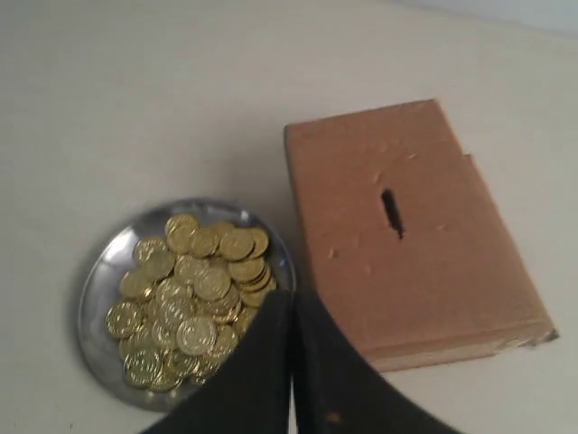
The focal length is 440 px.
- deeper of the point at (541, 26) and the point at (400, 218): the point at (541, 26)
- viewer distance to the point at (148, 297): 414 mm
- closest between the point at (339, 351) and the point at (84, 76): the point at (339, 351)
